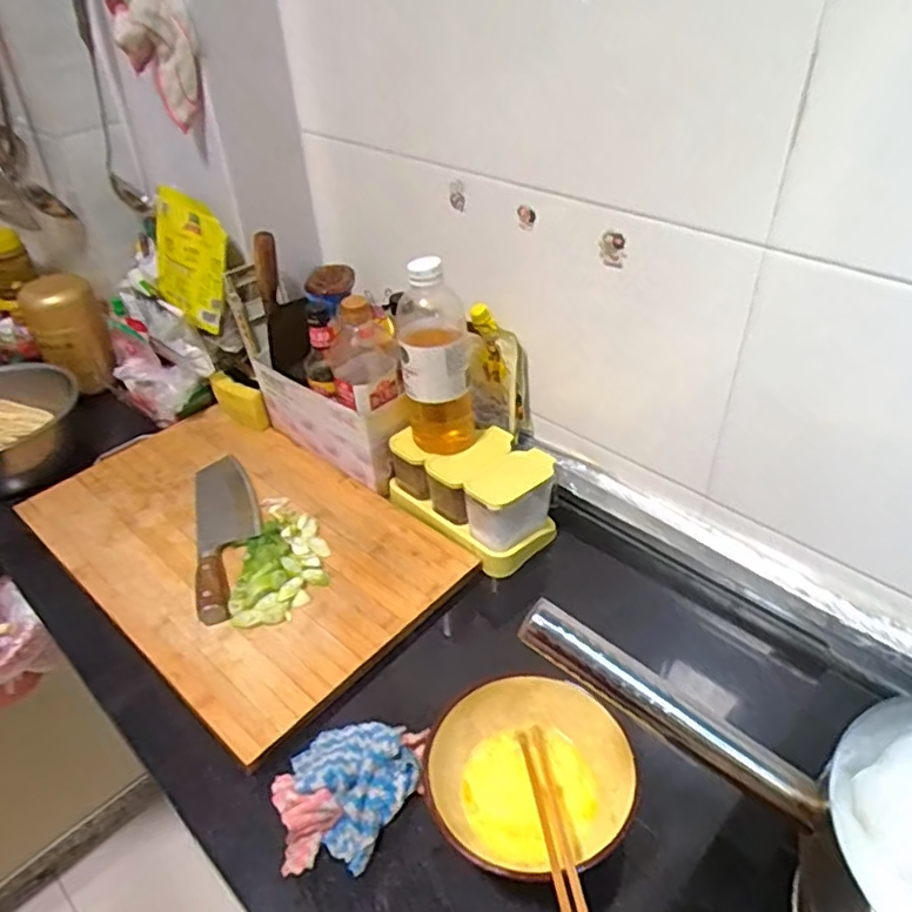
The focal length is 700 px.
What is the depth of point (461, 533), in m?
0.83
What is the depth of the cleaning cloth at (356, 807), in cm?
64.0
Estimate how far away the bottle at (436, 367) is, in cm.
84.6
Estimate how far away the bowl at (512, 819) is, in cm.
61.0
